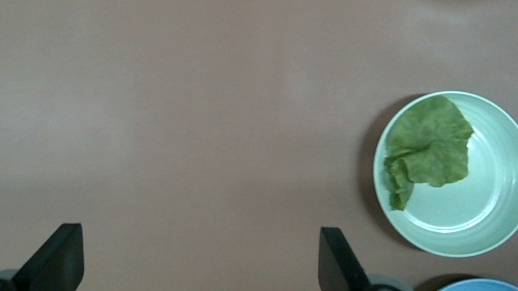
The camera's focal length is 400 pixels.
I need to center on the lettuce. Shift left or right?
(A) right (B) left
(A) right
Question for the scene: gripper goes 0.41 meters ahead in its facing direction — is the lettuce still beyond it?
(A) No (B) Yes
(A) No
